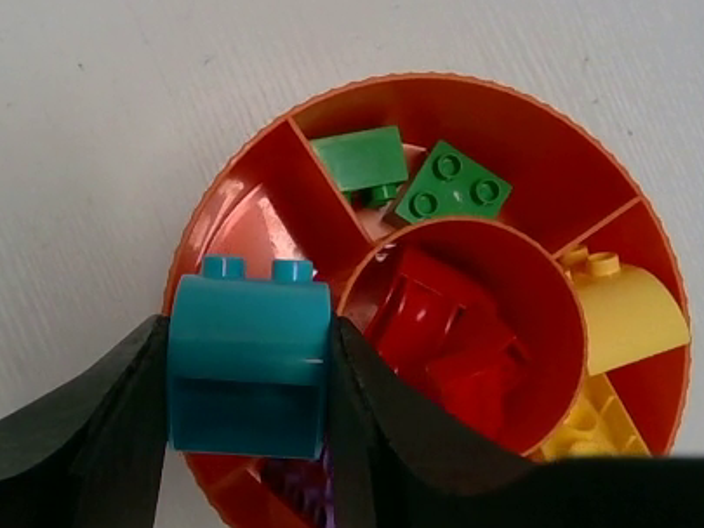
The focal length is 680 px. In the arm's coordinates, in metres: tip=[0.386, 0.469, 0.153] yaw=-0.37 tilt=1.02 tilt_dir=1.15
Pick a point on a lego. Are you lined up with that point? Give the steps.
Lego: at (249, 337)
Going straight down, the gripper lands at: (249, 332)
Offset right in the picture ~ -0.001 m
Offset up in the picture ~ -0.001 m
Picture right, in the arm's axes = (cos(yaw), sin(yaw)) = (cos(-0.37), sin(-0.37)) = (0.932, -0.362)
Picture up, in the arm's axes = (-sin(yaw), cos(yaw)) = (0.362, 0.932)
Move = offset right * picture right + offset up * picture up = -0.001 * (0.932, -0.362) + (-0.001) * (0.362, 0.932) = (-0.001, -0.001) m
Target = tip + move = (0.386, 0.469) + (-0.001, -0.001) = (0.385, 0.468) m
Distance to move = sqrt((-0.001)**2 + (-0.001)**2) = 0.001 m
Lined up (within 0.02 m)? 0.001 < 0.02, so yes
